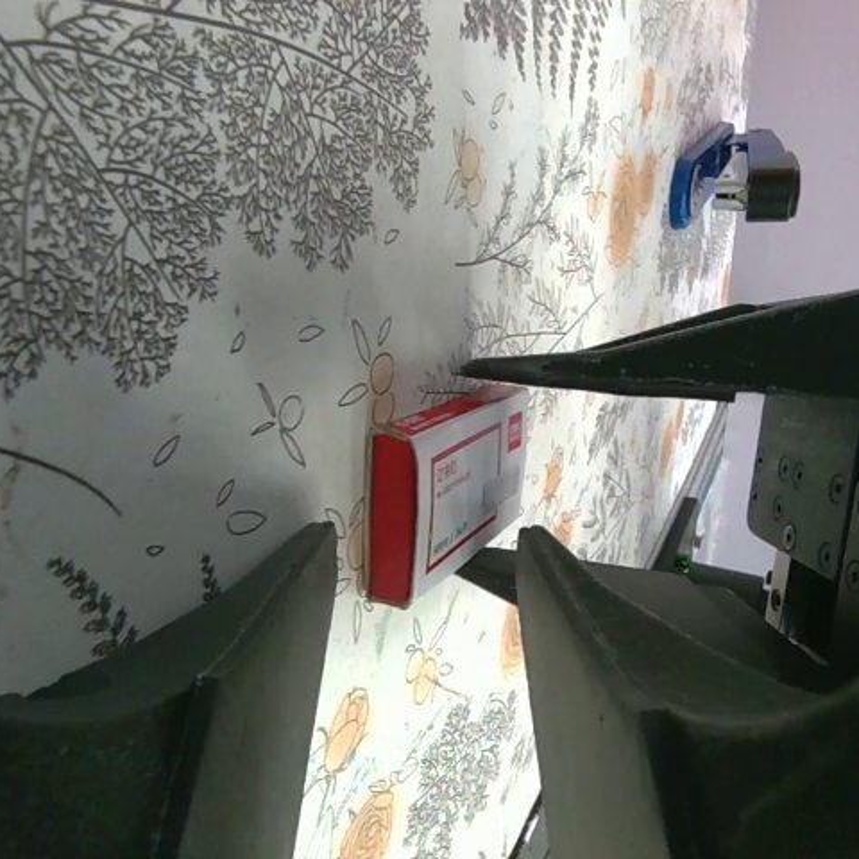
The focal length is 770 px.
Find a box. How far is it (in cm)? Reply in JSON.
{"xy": [446, 455], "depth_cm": 17.5}
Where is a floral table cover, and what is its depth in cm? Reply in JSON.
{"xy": [102, 242], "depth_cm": 9.7}
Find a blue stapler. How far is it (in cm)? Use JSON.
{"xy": [736, 174], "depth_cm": 41.0}
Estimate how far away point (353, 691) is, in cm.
17.4
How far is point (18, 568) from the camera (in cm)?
9.3
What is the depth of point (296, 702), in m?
0.11
